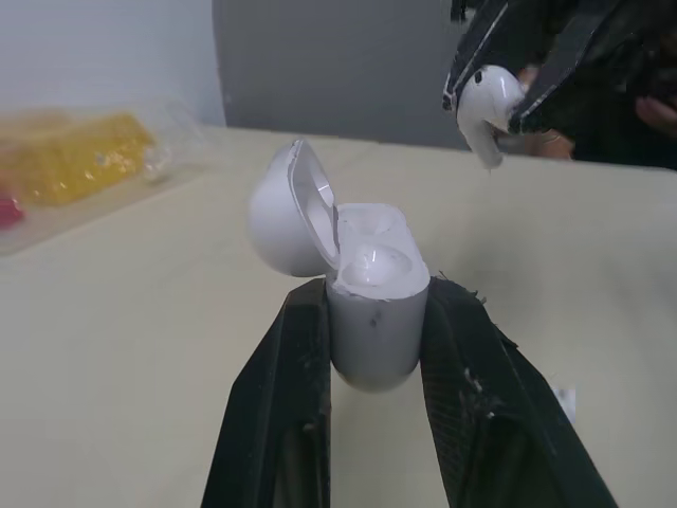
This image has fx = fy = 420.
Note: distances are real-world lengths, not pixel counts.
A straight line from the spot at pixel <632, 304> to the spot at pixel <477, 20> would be 24.4cm long.
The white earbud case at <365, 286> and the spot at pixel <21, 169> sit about 45.6cm from each other.
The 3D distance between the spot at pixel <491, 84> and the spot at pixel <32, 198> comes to 46.1cm.
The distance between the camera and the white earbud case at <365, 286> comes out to 7.7cm.
